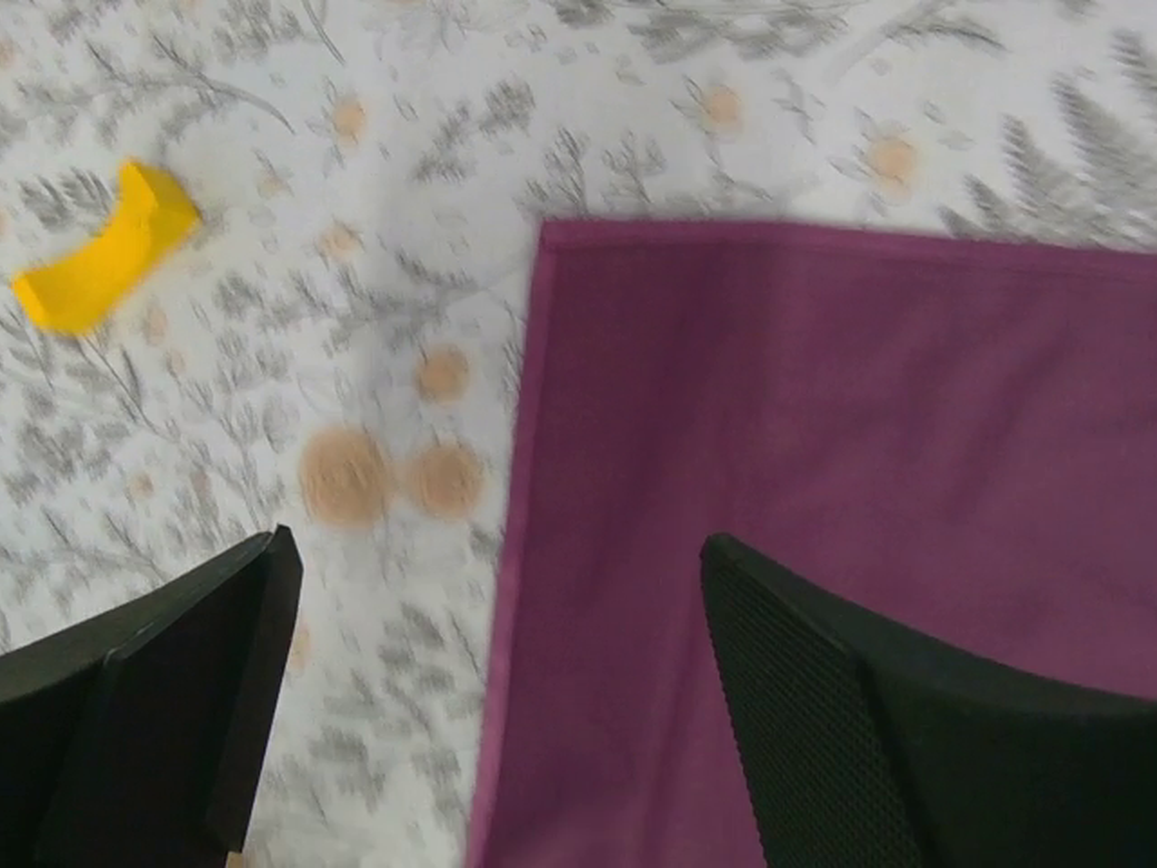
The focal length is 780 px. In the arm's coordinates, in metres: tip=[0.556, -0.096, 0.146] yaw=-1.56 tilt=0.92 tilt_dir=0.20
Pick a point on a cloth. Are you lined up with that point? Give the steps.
Cloth: pixel (957, 416)
Going straight down, the gripper lands at: (585, 504)
Error right in the image ≈ 0.117 m
Error up in the image ≈ 0.029 m
Image right, in the arm's axes = (cos(yaw), sin(yaw)) = (cos(-1.56), sin(-1.56)) = (0.011, -1.000)
Image up, in the arm's axes = (-sin(yaw), cos(yaw)) = (1.000, 0.011)
Move = error right × image right + error up × image up = 0.117 × (0.011, -1.000) + 0.029 × (1.000, 0.011) = (0.030, -0.117) m
Goal = tip + move = (0.556, -0.096) + (0.030, -0.117) = (0.586, -0.213) m
Length of the move = √(0.030² + (-0.117)²) = 0.121 m
Lined up (within 0.02 m)? 0.121 ≥ 0.02, so no
